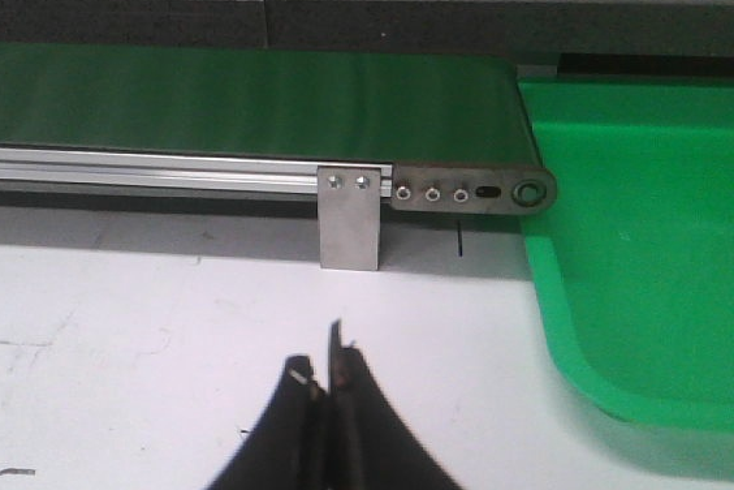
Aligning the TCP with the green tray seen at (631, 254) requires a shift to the right.
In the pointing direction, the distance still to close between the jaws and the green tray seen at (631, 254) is 246 mm.
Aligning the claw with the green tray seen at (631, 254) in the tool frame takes 179 mm to the right and 75 mm down.
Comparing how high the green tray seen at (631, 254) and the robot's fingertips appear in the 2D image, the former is higher.
